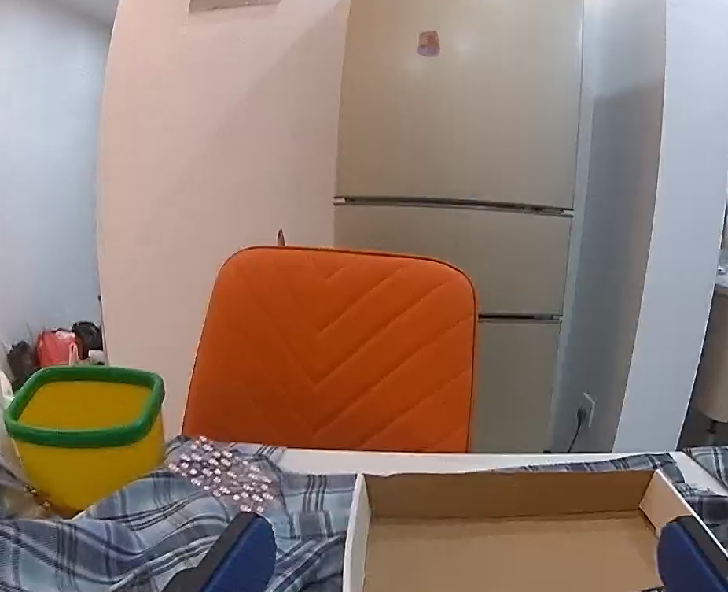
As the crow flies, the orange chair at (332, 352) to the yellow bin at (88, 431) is 28.5cm.
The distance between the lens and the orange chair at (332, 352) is 52.8cm.
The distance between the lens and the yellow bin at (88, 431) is 30.0cm.
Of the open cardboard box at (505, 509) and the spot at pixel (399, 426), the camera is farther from the spot at pixel (399, 426).
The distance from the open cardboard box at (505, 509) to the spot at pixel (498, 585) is 7.5cm.
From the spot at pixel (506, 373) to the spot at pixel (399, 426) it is 64.9cm.
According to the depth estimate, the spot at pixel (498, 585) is 25.7cm from the camera.
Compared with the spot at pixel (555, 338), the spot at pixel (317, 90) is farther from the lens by 37.9cm.
